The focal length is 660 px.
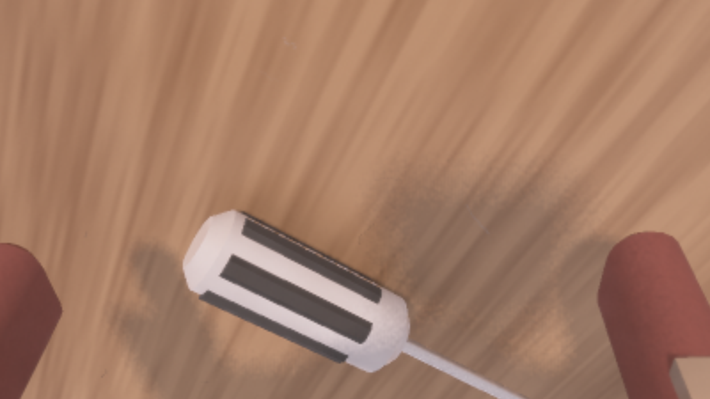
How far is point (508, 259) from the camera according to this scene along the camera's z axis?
0.439 feet

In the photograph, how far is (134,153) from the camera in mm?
124

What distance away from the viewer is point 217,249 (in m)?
0.119

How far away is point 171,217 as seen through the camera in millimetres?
134

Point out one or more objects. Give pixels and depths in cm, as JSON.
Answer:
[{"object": "screwdriver", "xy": [322, 304], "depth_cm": 12.5}]

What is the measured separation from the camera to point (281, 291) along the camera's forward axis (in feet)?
0.399

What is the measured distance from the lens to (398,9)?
0.326 feet

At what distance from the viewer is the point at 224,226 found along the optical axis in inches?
4.77
